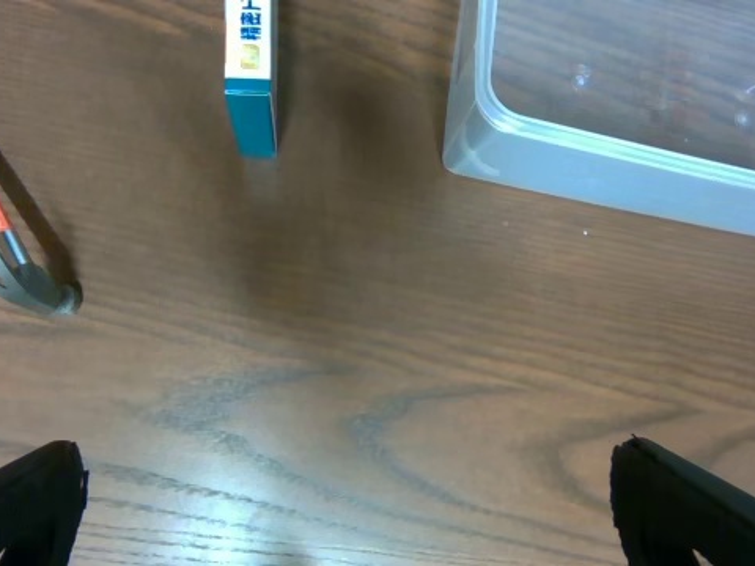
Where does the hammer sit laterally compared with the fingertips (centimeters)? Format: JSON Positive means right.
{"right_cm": -15.9}

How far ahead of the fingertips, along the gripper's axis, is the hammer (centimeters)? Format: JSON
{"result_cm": 14.3}

